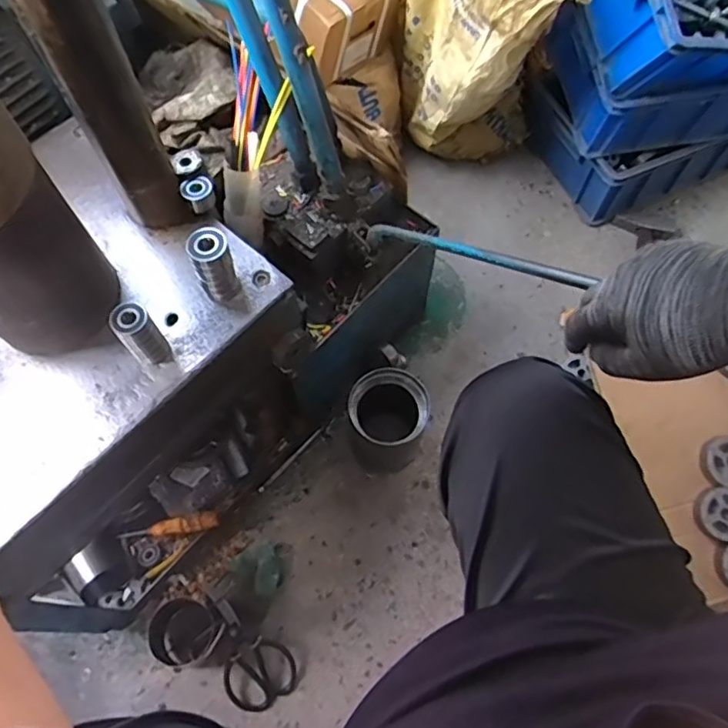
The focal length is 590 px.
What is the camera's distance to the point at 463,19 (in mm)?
916

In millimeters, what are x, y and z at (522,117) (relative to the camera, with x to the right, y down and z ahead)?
(351, -547, 1304)

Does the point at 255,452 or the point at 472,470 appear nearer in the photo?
the point at 472,470

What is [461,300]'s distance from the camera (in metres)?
1.15

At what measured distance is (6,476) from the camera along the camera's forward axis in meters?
0.56

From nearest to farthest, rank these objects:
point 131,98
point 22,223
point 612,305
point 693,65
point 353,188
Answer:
point 612,305 < point 22,223 < point 131,98 < point 353,188 < point 693,65

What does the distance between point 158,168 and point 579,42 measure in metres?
0.83

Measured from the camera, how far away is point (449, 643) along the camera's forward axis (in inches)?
18.70

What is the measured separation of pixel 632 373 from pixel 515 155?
3.419 feet

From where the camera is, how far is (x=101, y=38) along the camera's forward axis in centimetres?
48.5

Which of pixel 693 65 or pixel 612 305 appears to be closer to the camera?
pixel 612 305

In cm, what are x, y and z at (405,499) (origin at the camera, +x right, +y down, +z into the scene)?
(7.1, 23.0, 99.4)

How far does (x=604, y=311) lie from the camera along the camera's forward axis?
1.336ft

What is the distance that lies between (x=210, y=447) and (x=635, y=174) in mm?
942

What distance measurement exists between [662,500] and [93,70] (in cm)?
95.8

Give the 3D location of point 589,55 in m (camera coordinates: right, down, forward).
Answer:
(0.394, -0.539, 1.026)

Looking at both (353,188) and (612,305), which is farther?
(353,188)

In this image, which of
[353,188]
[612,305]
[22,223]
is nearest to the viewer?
[612,305]

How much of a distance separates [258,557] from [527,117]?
3.515 ft

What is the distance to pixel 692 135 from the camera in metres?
1.14

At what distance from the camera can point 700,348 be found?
369 mm

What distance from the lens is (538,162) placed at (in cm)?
130.6

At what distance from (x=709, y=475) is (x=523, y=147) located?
0.80 meters
